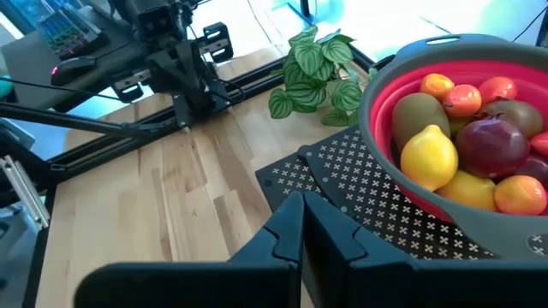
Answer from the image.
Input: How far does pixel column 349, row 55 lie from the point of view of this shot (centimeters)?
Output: About 49.1 cm.
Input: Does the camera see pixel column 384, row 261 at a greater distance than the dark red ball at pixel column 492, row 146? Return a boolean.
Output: false
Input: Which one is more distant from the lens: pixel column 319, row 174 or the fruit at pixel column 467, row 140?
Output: Pixel column 319, row 174 is further away.
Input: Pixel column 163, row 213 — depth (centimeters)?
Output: It's roughly 49.8 cm from the lens.
